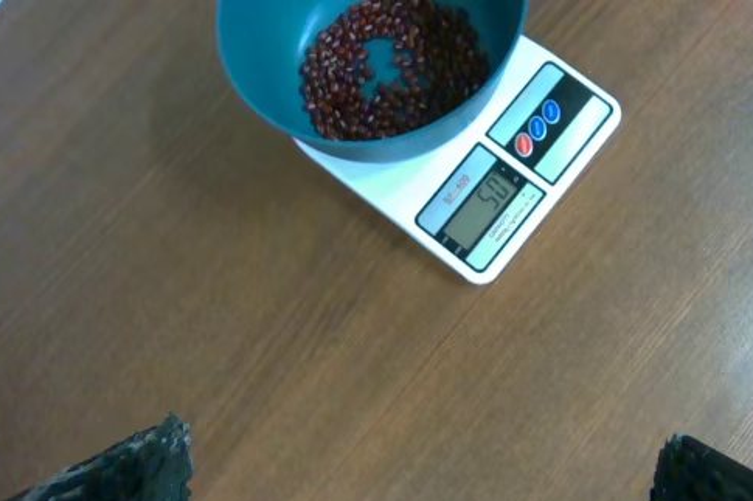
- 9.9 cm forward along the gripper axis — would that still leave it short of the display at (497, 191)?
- Yep.
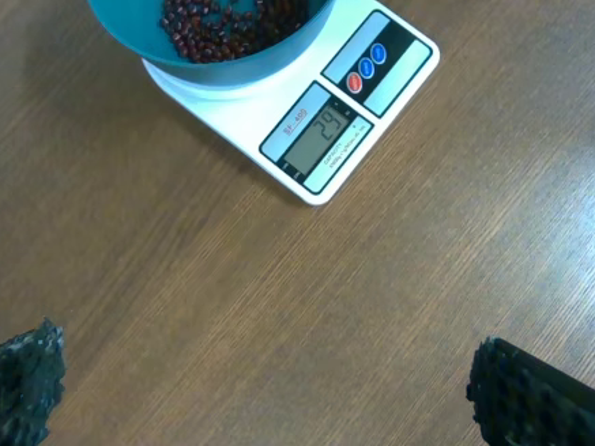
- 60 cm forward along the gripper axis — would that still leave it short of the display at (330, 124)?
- Nope.
